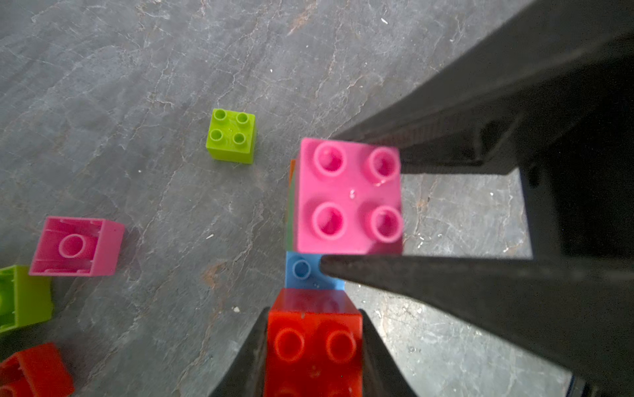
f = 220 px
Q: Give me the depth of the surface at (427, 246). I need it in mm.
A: 190 mm, roughly.
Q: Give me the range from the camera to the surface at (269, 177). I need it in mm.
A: Roughly 184 mm from the viewpoint.
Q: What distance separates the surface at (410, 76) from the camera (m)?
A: The camera is 0.234 m from the surface at (410, 76).
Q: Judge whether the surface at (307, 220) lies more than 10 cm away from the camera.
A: No.
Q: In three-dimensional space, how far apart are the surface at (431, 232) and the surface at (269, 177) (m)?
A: About 0.146 m, straight-line.
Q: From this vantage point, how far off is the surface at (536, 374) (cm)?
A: 17.8 cm.
